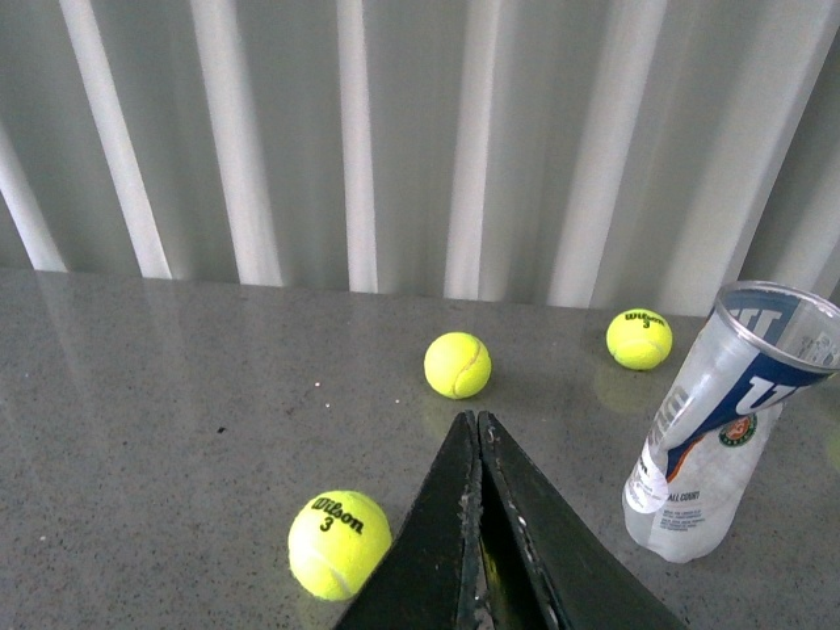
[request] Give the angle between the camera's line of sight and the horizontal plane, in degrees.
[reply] Around 31°.
